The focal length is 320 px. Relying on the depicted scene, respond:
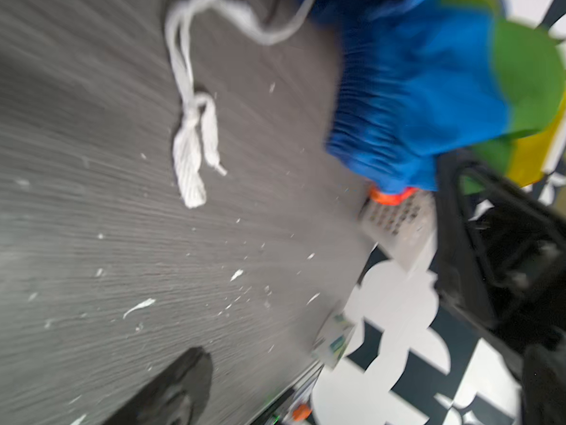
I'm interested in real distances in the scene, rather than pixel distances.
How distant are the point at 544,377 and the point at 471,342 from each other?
70.8cm

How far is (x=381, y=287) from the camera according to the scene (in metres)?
0.744

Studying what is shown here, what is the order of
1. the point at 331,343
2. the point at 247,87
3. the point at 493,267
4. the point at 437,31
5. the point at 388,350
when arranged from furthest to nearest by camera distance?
the point at 388,350 → the point at 331,343 → the point at 247,87 → the point at 493,267 → the point at 437,31

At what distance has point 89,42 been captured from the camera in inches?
4.28

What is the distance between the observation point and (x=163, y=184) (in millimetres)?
157

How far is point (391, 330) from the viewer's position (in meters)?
0.723

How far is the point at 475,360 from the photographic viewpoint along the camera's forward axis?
25.24 inches

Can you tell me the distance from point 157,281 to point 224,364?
15.3 centimetres

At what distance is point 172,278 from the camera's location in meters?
0.195

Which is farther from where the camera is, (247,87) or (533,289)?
(247,87)

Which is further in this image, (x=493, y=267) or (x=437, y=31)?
(x=493, y=267)

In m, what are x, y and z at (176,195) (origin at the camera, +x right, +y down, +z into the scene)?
(-0.047, -0.008, 0.167)

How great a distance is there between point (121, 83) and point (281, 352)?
0.387 metres

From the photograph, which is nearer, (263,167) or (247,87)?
(247,87)

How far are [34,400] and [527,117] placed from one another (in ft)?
0.757

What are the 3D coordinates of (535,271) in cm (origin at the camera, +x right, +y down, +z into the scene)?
(11.4, 2.6, 12.6)

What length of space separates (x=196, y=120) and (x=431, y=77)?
0.338 feet

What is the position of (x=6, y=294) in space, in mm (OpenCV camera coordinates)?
(-85, 23, 131)

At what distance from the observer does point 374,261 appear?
76.0 cm

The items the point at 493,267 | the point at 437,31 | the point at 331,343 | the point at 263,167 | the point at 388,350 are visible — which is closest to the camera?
the point at 437,31

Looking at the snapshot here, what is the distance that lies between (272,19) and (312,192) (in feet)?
0.525

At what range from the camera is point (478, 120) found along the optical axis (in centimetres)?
11.7

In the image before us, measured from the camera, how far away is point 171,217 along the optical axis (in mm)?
171
